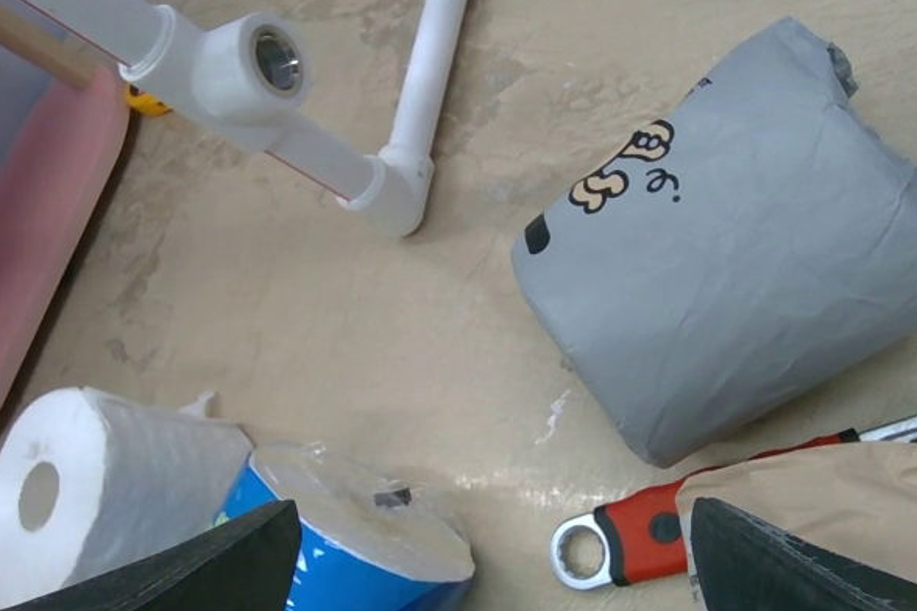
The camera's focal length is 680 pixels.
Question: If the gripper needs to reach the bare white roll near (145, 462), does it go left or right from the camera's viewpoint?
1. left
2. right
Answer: 1.

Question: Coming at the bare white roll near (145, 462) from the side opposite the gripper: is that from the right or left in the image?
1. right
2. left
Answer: 2.

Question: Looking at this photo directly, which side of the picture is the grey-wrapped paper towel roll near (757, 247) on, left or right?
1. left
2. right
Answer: 2.

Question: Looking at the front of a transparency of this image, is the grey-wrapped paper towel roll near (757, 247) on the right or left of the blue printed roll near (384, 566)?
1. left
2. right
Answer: 2.

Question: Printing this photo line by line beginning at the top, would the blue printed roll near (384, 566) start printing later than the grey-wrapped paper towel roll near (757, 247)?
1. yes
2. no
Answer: 1.

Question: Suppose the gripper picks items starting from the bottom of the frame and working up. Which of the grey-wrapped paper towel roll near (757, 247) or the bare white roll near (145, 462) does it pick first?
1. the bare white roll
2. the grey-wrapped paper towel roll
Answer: 1.

